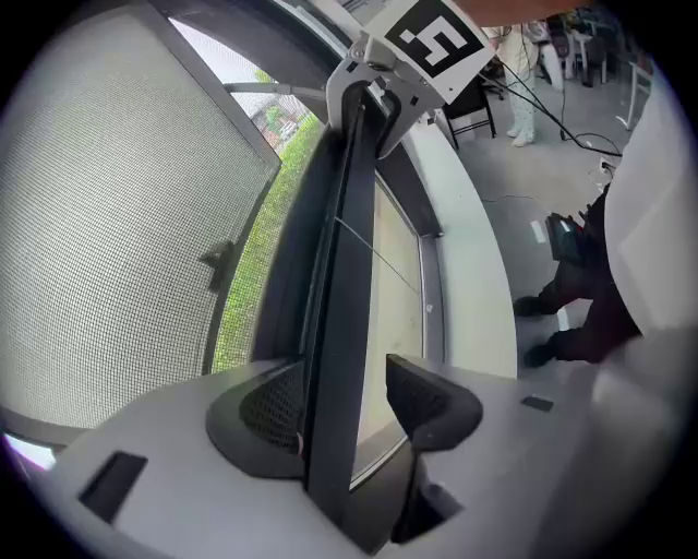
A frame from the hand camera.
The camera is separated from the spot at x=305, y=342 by 9.8 cm.
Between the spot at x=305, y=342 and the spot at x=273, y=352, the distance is 2.1 cm.
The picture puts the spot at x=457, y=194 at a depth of 80.7 cm.
